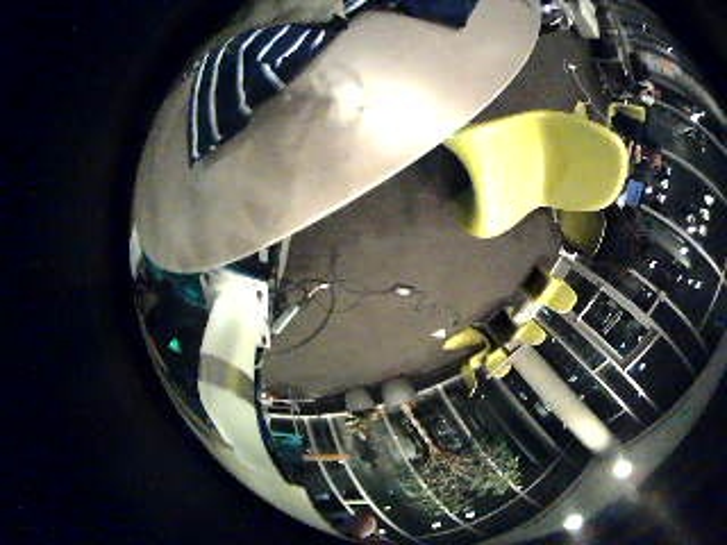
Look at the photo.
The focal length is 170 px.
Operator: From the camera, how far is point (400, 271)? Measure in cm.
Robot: 121.4 cm.
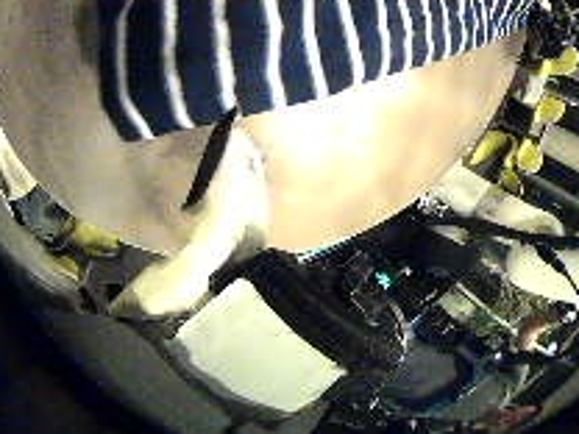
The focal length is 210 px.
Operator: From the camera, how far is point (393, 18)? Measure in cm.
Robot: 8.4 cm.
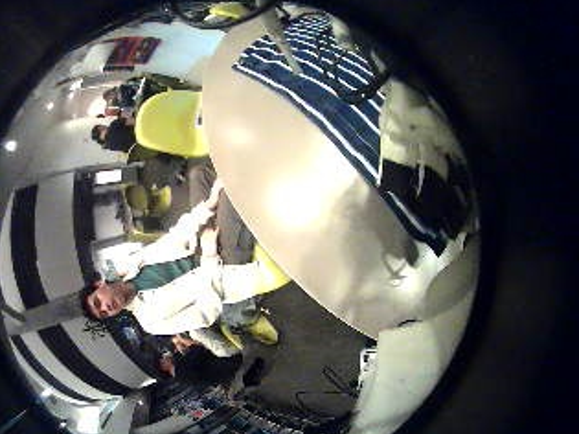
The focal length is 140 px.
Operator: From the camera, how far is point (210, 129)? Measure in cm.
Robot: 24.8 cm.
